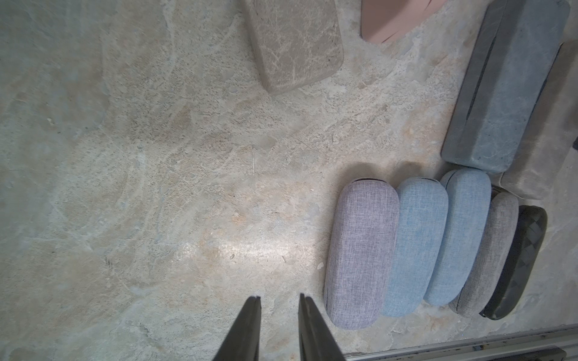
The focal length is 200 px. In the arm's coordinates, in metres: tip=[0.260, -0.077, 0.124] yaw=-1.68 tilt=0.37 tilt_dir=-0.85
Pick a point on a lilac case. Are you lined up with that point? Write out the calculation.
Lilac case: at (359, 249)
Spot straight below the gripper: (252, 220)
Gap right in the picture ~ 0.104 m
Gap up in the picture ~ -0.027 m
Picture right, in the arm's axes = (cos(yaw), sin(yaw)) = (cos(-1.68), sin(-1.68)) = (-0.109, -0.994)
Picture up, in the arm's axes = (-sin(yaw), cos(yaw)) = (0.994, -0.109)
Move = gap right * picture right + gap up * picture up = 0.104 * (-0.109, -0.994) + (-0.027) * (0.994, -0.109) = (-0.038, -0.100) m
Target = tip + move = (0.260, -0.077) + (-0.038, -0.100) = (0.222, -0.177) m
Distance to move = sqrt((-0.038)**2 + (-0.100)**2) = 0.107 m
Lined up (within 0.02 m)? 0.107 >= 0.02, so no
